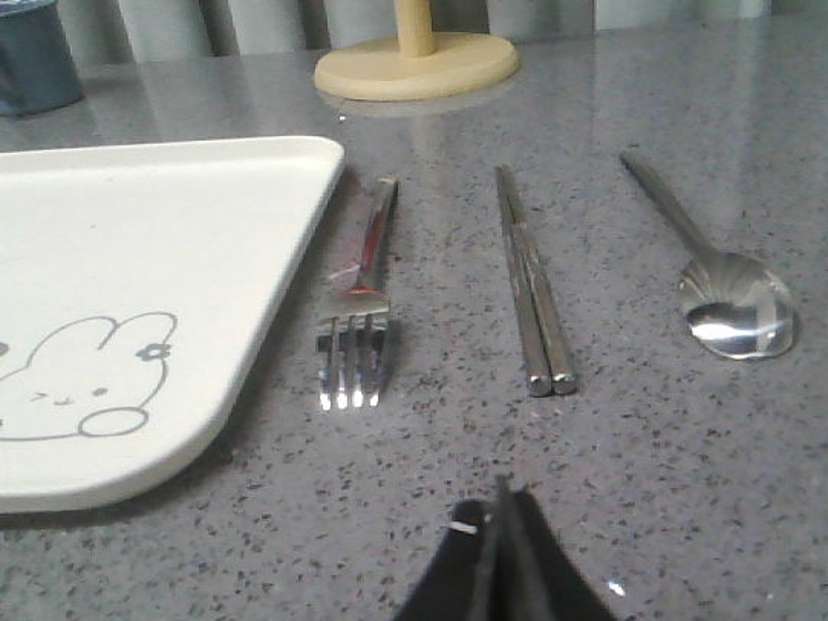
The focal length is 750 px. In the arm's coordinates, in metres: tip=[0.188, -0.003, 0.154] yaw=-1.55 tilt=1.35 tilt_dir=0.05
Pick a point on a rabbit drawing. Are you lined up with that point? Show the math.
Rabbit drawing: at (84, 375)
Where the gripper would land if lowered vertically: below the picture
Error right in the picture ≈ -0.141 m
Error up in the picture ≈ 0.125 m
Picture right, in the arm's axes = (cos(yaw), sin(yaw)) = (cos(-1.55), sin(-1.55)) = (0.021, -1.000)
Picture up, in the arm's axes = (-sin(yaw), cos(yaw)) = (1.000, 0.021)
Move = error right × picture right + error up × picture up = -0.141 × (0.021, -1.000) + 0.125 × (1.000, 0.021) = (0.122, 0.144) m
Target = tip + move = (0.188, -0.003) + (0.122, 0.144) = (0.310, 0.141) m
Length of the move = √(0.122² + 0.144²) = 0.189 m
Lined up (within 0.02 m)? 0.189 ≥ 0.02, so no
